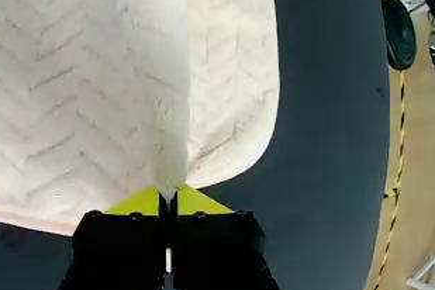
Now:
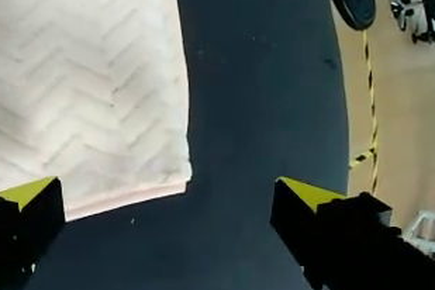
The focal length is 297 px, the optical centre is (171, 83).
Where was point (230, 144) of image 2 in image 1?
[300, 152]
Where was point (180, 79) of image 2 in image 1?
[271, 92]
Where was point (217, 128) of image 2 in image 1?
[293, 138]
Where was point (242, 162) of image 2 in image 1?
[307, 170]
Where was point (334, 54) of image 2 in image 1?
[384, 88]
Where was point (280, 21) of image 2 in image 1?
[347, 56]
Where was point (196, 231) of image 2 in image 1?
[263, 224]
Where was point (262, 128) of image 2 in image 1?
[325, 143]
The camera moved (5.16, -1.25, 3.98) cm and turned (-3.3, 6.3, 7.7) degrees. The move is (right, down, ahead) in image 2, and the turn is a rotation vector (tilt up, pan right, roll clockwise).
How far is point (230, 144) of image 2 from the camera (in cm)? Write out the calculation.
Same point in image 1: (300, 152)
Lens distortion: too large to triangulate
Depth by eye ≈ 22.3 cm
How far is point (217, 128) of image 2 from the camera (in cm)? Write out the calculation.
Same point in image 1: (293, 138)
Lens distortion: too large to triangulate
Depth by eye ≈ 22.0 cm
